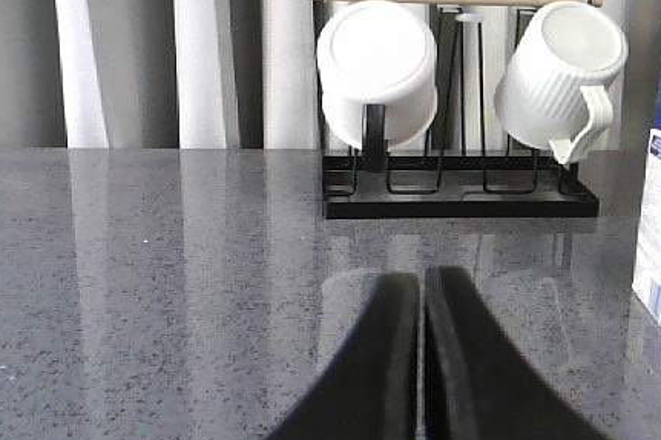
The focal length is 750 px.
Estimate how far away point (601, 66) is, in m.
0.541
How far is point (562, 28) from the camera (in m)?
0.556
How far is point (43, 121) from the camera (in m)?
0.761
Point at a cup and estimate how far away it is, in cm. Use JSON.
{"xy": [551, 101], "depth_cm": 55.8}
